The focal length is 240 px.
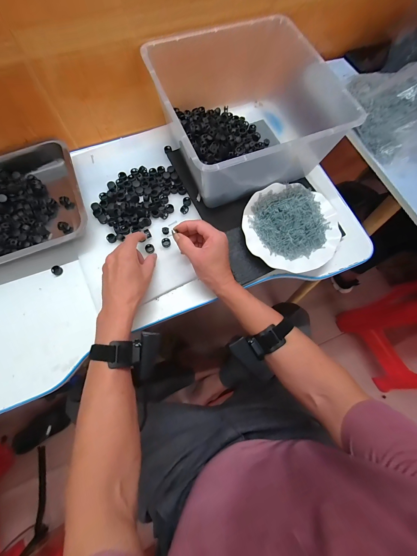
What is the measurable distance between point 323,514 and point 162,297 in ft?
1.15

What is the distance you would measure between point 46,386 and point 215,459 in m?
0.31

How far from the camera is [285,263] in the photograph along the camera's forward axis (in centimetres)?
43.7

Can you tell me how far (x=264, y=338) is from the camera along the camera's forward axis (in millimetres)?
382

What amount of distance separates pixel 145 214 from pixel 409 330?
125.2cm

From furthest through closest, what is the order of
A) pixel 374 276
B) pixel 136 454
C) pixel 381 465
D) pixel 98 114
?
pixel 374 276 → pixel 98 114 → pixel 136 454 → pixel 381 465

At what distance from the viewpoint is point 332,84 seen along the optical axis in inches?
16.92

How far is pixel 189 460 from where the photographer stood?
43.8 cm

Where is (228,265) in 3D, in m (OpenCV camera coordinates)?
(0.034, -0.021, 0.400)

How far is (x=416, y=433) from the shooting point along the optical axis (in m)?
0.26

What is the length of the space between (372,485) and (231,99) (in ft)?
2.48

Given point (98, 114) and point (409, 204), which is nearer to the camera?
point (409, 204)

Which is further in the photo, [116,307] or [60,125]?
[60,125]

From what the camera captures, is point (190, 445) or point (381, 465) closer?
point (381, 465)

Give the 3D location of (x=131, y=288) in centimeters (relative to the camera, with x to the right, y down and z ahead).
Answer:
(-11.8, 1.7, 36.4)

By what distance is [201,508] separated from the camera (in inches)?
11.59

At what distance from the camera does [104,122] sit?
533 millimetres

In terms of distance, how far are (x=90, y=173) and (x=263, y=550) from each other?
0.64m

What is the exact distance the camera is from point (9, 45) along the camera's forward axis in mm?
375

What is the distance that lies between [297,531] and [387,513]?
0.09 metres

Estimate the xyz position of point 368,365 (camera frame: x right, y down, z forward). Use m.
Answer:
(0.679, 0.373, 0.999)

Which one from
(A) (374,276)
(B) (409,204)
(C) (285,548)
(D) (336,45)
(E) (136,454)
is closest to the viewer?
(C) (285,548)

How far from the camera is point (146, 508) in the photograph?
0.45m
